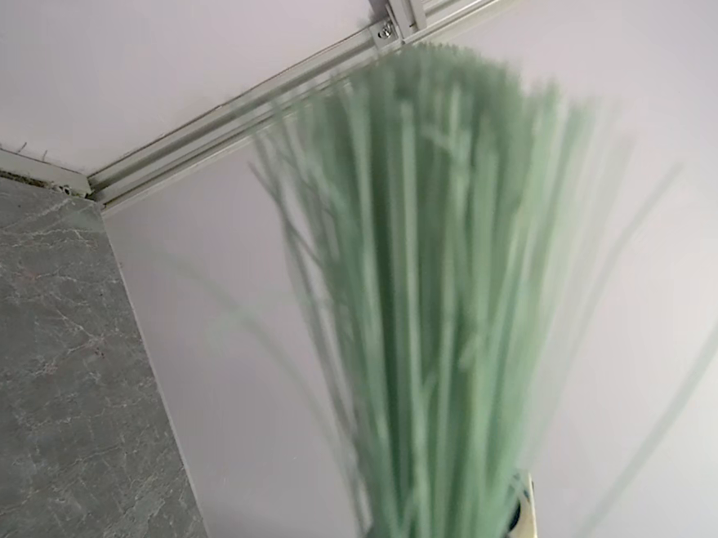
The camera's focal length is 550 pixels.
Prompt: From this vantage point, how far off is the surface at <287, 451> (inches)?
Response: roughly 25 in

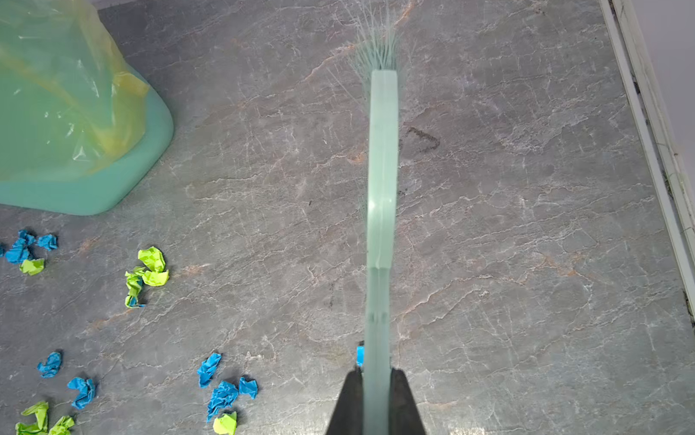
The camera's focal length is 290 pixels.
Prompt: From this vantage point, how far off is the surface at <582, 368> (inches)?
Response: roughly 10 in

